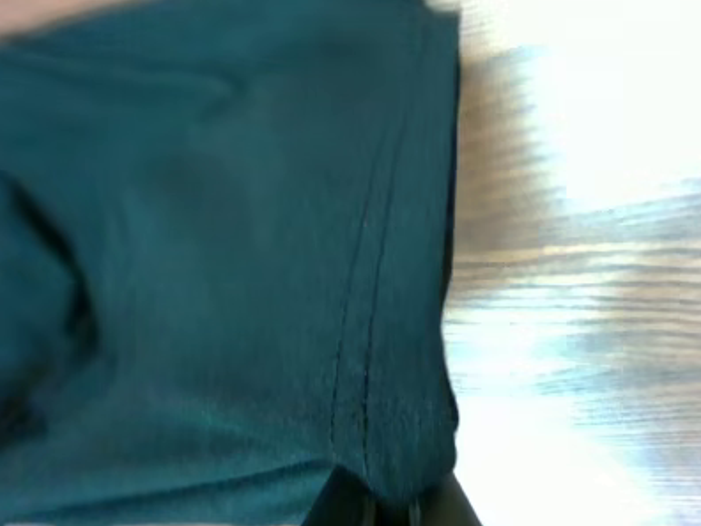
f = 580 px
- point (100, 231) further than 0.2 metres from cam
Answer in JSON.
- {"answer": true}
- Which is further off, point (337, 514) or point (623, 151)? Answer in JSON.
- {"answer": "point (623, 151)"}
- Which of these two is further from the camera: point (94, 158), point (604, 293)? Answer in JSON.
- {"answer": "point (94, 158)"}
